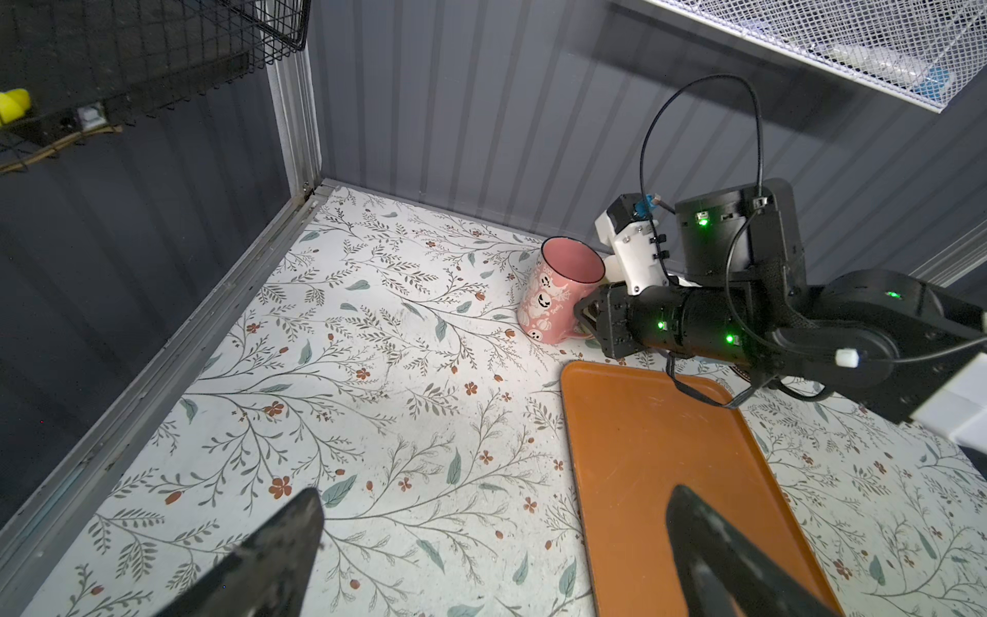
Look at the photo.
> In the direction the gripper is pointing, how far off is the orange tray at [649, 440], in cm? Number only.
25.5
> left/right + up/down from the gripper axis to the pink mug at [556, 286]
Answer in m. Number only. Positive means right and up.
[0.081, -0.078]
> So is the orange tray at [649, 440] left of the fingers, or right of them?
right
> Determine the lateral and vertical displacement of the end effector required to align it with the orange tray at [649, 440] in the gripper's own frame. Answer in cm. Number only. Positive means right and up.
[19.8, -24.4]
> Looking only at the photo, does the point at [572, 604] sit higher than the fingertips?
no
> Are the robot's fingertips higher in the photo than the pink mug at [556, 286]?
no
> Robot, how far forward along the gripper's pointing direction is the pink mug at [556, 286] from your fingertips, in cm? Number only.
32.6
